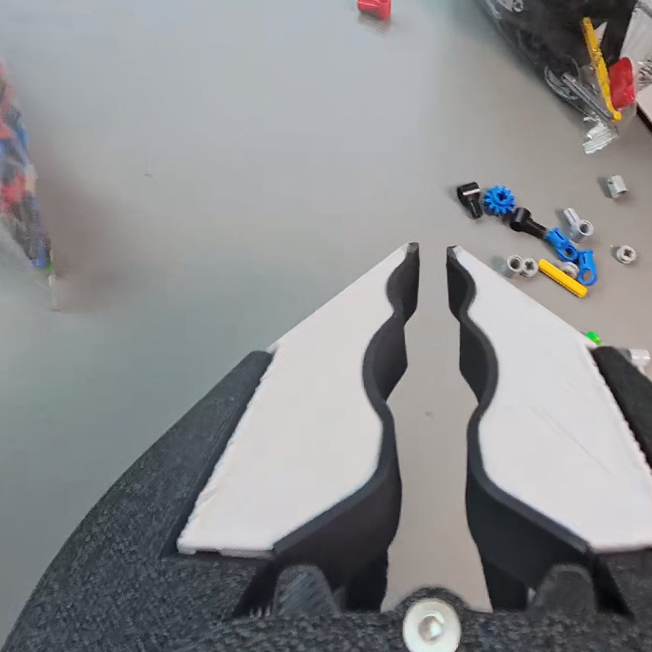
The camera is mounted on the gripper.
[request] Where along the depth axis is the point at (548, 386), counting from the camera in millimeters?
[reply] roughly 81 millimetres
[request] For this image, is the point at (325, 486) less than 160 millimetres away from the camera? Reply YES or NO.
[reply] YES
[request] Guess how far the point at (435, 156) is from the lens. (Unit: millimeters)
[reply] roughly 221 millimetres
